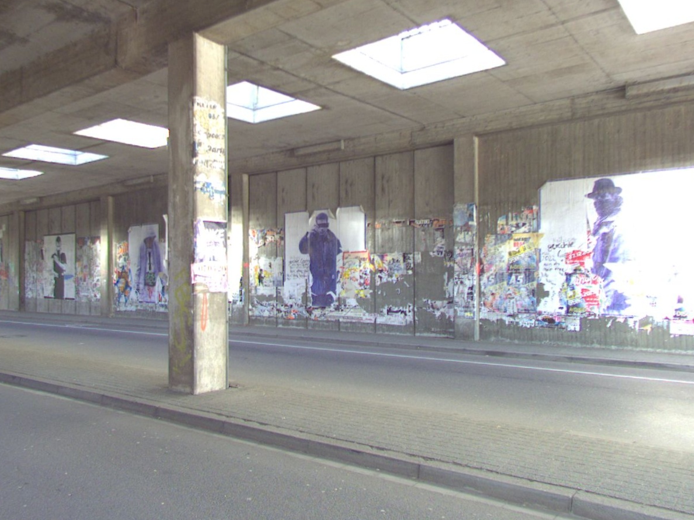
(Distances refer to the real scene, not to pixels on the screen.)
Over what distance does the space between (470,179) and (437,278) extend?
235cm

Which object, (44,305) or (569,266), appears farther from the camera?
(44,305)

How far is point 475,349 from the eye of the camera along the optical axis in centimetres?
1215

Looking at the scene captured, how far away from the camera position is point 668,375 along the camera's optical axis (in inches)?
376

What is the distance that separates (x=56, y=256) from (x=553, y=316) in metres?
19.9

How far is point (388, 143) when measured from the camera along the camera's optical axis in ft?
47.8

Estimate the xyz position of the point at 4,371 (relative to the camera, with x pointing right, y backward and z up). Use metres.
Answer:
(-5.09, -8.13, -1.61)

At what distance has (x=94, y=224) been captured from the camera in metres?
22.1

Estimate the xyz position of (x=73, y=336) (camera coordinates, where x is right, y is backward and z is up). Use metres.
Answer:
(-7.63, -15.48, -2.06)

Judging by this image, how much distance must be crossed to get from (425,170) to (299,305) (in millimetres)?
5005

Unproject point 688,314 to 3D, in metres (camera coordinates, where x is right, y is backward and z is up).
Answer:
(6.09, -11.32, -0.96)

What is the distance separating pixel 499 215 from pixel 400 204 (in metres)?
2.45

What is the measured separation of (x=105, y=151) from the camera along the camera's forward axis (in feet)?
50.0

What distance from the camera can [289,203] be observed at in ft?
54.3

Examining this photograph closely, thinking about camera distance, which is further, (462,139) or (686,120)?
(462,139)

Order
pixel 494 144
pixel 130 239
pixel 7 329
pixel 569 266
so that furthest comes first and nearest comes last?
pixel 130 239
pixel 7 329
pixel 494 144
pixel 569 266

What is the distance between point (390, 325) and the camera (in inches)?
579

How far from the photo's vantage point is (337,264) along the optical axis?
51.1 ft

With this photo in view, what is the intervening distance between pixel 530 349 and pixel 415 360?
106 inches

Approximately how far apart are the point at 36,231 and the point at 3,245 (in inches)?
126

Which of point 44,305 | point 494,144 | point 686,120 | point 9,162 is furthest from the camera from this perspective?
point 44,305

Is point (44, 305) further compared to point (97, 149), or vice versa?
point (44, 305)

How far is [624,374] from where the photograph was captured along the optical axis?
9.35 m
